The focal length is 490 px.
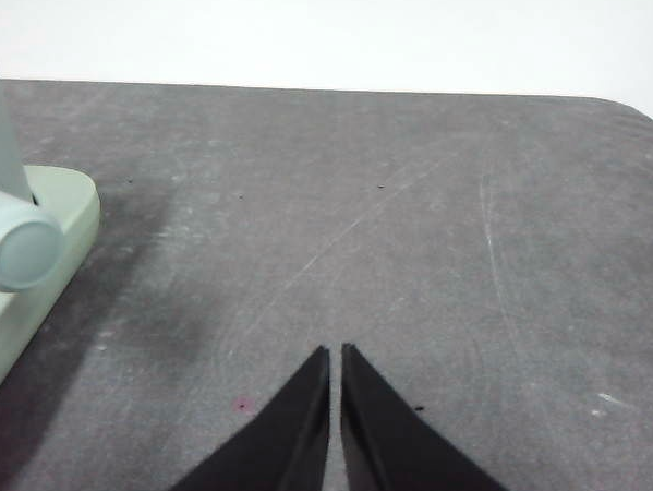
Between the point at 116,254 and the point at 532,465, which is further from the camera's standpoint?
the point at 116,254

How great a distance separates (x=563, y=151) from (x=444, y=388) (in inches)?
14.75

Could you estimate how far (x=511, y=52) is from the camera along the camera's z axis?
647mm

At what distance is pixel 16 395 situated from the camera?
24.8 centimetres

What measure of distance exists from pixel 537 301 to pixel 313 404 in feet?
0.88

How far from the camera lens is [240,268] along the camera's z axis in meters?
0.34

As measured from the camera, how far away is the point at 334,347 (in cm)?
28.2

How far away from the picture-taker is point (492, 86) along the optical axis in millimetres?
671

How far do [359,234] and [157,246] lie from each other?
0.491 ft

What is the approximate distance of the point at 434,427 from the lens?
24.0 cm

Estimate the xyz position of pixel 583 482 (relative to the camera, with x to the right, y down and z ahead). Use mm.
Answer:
(115, 106, 218)

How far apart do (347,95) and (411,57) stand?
0.10 metres

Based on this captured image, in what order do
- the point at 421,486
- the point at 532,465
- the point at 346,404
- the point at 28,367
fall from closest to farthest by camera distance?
the point at 421,486 → the point at 346,404 → the point at 532,465 → the point at 28,367

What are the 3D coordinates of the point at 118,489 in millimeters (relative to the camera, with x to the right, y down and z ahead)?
(-88, 103, 210)

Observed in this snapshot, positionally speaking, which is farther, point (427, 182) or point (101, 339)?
point (427, 182)

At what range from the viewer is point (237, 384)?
0.26 m

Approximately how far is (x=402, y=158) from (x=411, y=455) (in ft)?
1.47

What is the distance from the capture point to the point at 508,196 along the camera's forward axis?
43.9 cm

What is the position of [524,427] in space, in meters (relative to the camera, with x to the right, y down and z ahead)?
(0.097, 0.089, 0.242)

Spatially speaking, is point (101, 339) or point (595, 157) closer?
point (101, 339)

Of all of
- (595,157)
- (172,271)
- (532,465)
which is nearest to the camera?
(532,465)

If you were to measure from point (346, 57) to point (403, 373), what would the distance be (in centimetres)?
50.5

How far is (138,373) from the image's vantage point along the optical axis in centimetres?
26.2
